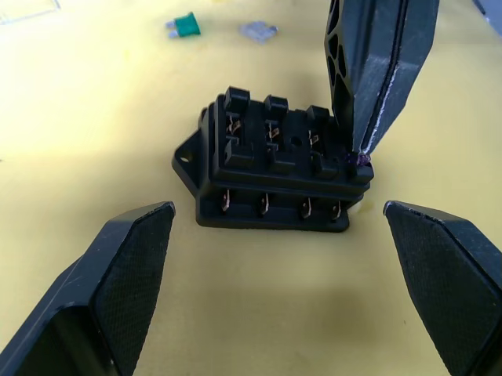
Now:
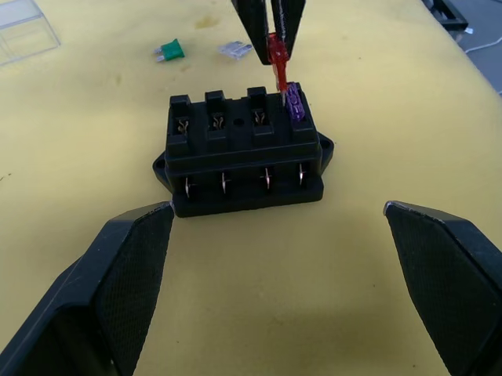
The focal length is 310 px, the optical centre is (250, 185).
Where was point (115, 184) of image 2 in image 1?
[124, 178]
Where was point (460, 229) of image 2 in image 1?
on the gripper
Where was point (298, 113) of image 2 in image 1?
moved
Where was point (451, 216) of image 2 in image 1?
on the gripper
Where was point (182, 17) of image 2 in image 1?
out of view
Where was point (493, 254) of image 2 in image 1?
on the gripper
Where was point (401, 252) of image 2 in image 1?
on the gripper
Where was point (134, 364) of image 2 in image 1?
on the gripper
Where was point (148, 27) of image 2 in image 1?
out of view
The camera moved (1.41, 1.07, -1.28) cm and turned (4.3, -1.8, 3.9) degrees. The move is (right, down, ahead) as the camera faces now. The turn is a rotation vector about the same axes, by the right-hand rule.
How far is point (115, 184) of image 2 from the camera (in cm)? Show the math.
Match in image 1: (124, 178)
Lens distortion: small
With the camera's turn undone = (124, 178) rotated by (-4.3, 1.8, -3.9) degrees = (136, 209)
Disparity in y = 209 - 184 = 25 px
Pixels from centre = 209 - 185 = 24 px
Depth = (focal length * move down - pixels from centre * move ahead) / disparity = (310 * 1.07 - 24 * (-1.28)) / 25 = (331.7 - (-30.72)) / 25 = 362.42 / 25 = 14.5 cm
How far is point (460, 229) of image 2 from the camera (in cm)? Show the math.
Match in image 1: it moves with the camera, so can't triangulate
Estimated depth ≈ 7.0 cm
